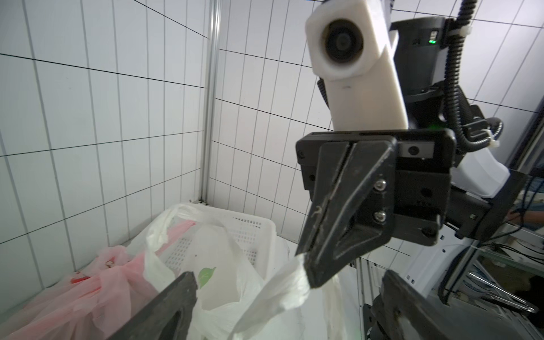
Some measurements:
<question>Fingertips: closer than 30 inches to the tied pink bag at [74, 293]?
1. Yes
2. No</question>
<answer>1.</answer>
